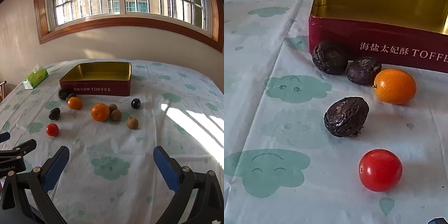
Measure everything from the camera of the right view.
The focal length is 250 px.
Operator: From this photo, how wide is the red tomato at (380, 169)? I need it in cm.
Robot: 3.1
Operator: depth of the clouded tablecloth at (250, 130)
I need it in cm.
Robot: 21.6
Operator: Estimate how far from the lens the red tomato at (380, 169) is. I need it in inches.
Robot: 6.5
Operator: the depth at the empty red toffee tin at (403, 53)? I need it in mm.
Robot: 265
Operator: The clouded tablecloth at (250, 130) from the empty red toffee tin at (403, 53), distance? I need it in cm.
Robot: 18.8
